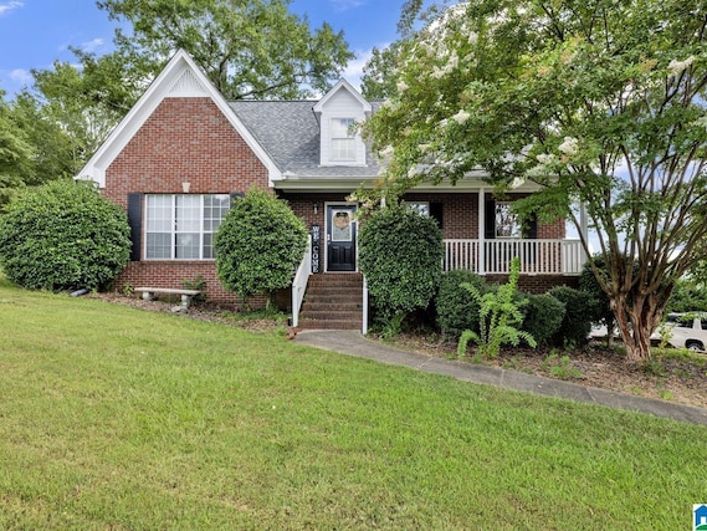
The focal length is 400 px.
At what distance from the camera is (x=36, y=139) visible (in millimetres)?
24394

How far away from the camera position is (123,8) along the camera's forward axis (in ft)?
62.9

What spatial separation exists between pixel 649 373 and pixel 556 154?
389 cm

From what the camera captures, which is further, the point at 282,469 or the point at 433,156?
the point at 433,156

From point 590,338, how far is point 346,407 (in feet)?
24.3

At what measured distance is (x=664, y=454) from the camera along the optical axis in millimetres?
3219

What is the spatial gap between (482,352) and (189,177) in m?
8.29

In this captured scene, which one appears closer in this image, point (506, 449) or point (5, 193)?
point (506, 449)

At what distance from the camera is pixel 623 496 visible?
258 cm

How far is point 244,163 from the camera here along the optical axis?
10.3m

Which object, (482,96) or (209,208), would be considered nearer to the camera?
(482,96)

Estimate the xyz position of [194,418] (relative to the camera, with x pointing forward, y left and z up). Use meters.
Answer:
(3.47, 1.37, -1.32)

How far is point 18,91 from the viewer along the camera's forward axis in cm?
2448

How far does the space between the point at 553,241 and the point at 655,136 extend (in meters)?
4.88

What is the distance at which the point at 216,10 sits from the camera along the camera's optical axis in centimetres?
1938

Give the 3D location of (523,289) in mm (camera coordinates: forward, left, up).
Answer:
(9864, -4302, -595)

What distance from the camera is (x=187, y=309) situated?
366 inches

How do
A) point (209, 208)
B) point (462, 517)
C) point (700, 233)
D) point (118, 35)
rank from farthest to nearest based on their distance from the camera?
point (118, 35) → point (209, 208) → point (700, 233) → point (462, 517)

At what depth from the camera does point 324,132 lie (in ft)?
36.5

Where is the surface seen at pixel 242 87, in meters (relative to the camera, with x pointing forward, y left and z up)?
(21.36, 5.89, 9.50)

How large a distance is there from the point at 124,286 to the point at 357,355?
23.6 feet

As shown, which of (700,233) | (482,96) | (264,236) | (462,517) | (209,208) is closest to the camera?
(462,517)

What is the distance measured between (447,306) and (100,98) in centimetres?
2129
